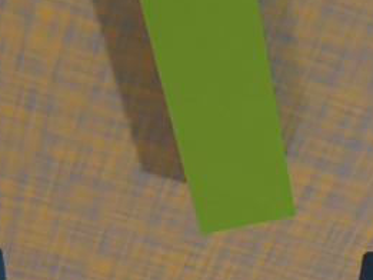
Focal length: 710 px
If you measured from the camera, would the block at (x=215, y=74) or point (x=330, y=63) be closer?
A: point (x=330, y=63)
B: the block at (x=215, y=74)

B

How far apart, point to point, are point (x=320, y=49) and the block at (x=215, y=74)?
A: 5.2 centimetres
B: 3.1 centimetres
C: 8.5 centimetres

A

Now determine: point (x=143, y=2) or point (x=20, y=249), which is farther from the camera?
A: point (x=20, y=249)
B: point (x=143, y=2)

A

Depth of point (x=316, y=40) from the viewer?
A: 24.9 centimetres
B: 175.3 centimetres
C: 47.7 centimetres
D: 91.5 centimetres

A

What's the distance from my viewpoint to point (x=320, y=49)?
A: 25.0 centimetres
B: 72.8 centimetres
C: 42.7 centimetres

A

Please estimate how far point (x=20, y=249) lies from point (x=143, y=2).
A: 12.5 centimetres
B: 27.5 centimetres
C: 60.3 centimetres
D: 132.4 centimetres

A

